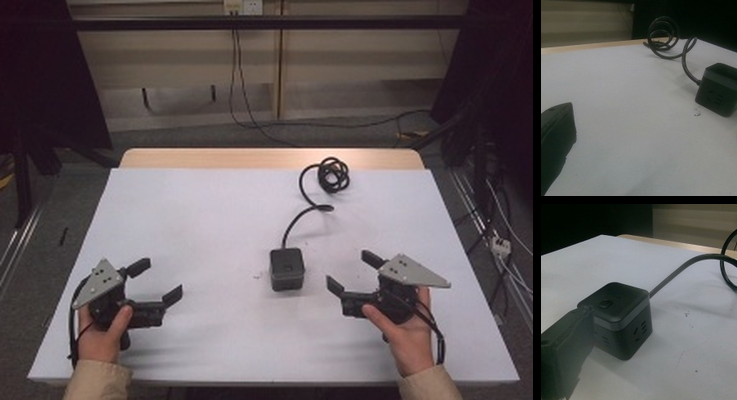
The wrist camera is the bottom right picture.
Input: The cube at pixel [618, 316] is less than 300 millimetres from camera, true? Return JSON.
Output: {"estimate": true}
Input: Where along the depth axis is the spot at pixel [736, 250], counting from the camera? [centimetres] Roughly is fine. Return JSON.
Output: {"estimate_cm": 132}
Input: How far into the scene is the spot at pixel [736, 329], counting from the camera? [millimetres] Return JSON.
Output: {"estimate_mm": 207}
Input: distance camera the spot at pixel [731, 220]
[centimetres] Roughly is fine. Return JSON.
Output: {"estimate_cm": 124}
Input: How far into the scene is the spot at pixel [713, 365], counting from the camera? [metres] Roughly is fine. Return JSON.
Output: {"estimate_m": 0.17}
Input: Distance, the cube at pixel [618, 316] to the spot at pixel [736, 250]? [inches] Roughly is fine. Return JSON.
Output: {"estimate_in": 57}
